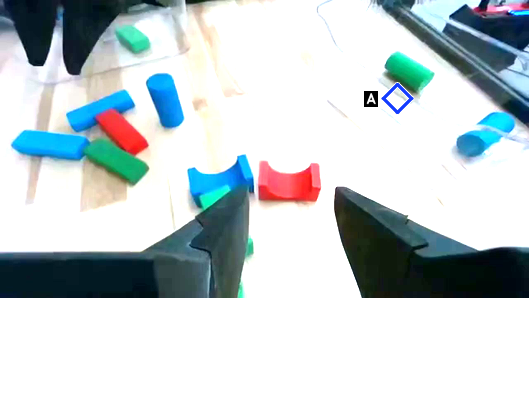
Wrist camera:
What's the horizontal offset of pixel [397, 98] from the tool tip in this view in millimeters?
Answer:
165 millimeters to the right
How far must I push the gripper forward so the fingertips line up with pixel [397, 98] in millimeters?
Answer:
about 279 millimeters
